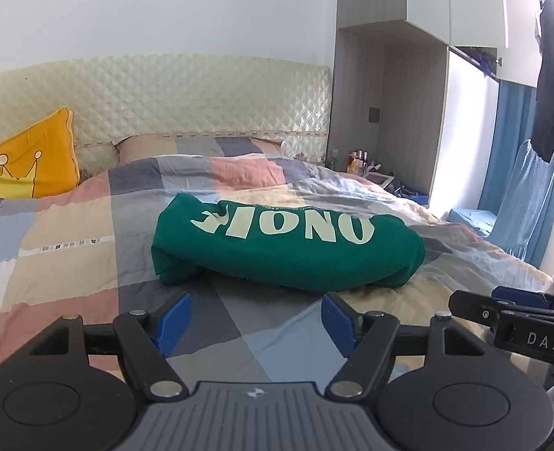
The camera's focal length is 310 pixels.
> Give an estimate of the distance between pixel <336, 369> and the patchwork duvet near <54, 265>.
54.5 centimetres
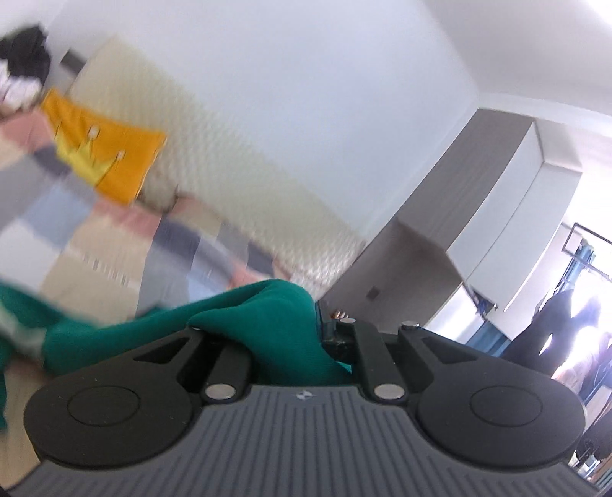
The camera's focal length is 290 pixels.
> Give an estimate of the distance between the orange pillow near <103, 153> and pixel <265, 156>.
74.4 centimetres
